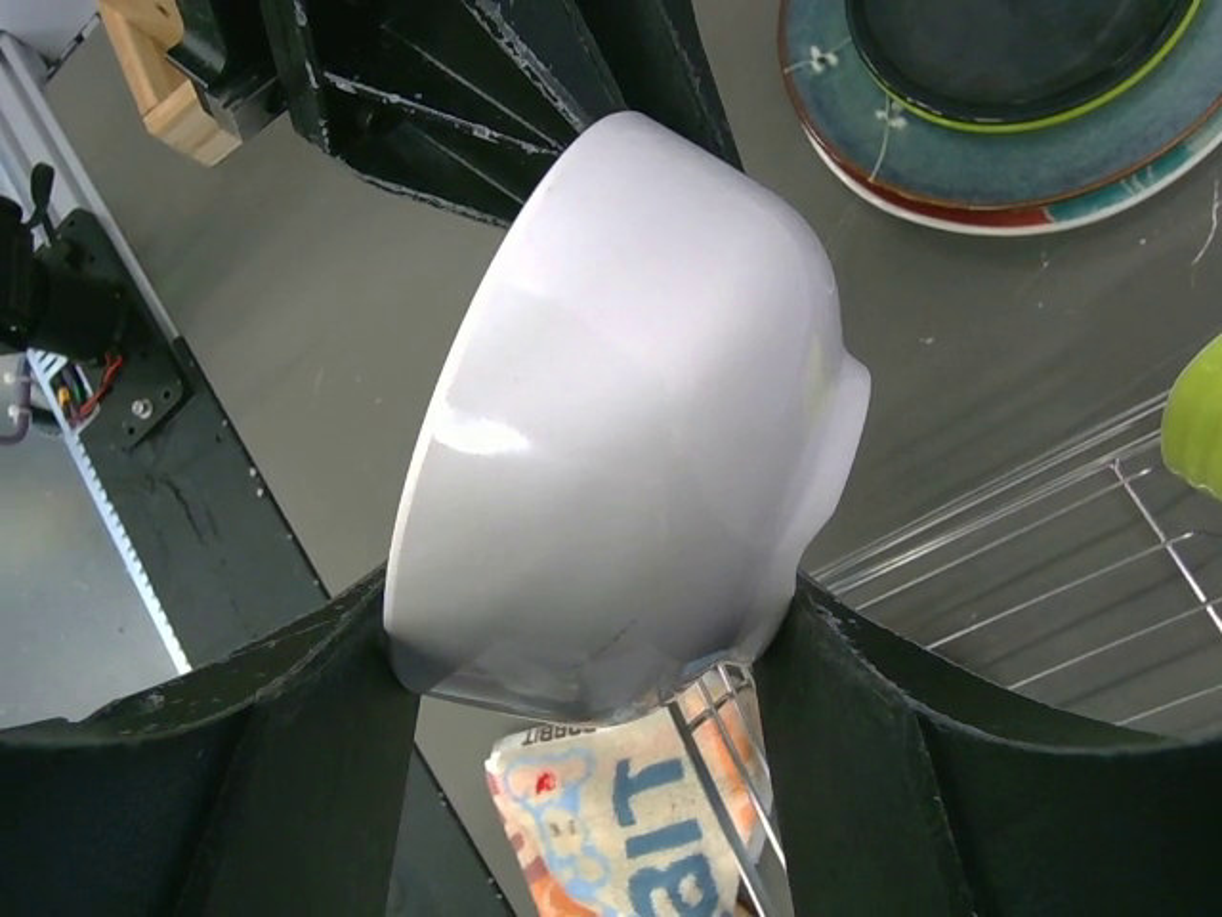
Which of the white bowl and the teal plate is the camera farther from?
The teal plate.
Give an estimate of the overall length of the white bowl.
About 87mm.
